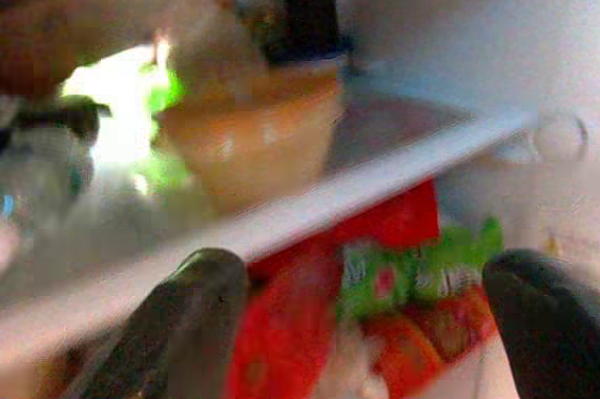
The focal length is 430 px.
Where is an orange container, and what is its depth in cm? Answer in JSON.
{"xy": [255, 140], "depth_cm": 23.8}
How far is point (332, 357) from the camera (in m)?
0.352
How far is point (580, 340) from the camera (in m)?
0.066
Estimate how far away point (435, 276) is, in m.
0.372
